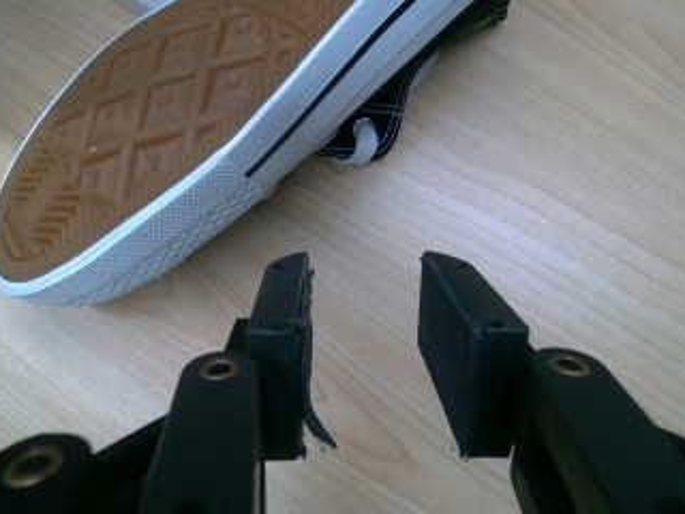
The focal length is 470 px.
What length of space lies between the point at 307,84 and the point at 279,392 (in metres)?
0.09

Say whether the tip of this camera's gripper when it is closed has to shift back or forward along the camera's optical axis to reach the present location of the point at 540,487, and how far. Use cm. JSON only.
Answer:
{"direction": "back", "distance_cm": 4.5}

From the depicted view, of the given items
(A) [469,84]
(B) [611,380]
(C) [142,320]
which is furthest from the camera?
(A) [469,84]

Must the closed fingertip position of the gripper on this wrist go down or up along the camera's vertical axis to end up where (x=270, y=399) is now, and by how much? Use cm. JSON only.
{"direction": "down", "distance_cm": 1.7}

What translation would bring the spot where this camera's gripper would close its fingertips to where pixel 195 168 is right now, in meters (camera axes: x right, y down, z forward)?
(-0.047, -0.032, 0.018)

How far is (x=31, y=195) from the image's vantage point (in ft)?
0.52

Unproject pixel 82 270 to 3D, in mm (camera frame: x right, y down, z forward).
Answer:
(-78, 4, 136)

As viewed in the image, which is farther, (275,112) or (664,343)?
(664,343)

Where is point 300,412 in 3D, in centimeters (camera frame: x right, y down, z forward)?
(-0.7, 2.6, 7.8)

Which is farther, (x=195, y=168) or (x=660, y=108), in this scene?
(x=660, y=108)

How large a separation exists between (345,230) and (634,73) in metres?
0.16

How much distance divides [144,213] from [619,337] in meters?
0.19

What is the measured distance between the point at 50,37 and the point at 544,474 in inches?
10.46

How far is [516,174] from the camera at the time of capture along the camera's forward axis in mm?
212

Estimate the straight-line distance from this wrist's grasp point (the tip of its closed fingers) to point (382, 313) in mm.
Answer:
83

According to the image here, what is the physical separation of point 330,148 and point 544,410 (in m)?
0.15

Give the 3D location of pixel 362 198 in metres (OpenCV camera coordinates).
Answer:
(0.009, -0.026, 0.205)

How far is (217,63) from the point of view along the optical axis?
0.475 ft

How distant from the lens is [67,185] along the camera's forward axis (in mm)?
148

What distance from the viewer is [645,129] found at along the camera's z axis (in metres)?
0.22

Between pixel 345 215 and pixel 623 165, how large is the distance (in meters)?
0.13

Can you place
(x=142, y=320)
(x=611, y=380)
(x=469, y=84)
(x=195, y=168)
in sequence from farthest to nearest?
(x=469, y=84) > (x=142, y=320) > (x=195, y=168) > (x=611, y=380)

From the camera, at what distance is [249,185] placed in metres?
0.14

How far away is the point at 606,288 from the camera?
0.659 feet

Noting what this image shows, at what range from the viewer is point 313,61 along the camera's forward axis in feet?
0.44

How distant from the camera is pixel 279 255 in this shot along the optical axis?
0.20 meters

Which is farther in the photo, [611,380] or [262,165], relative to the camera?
[262,165]
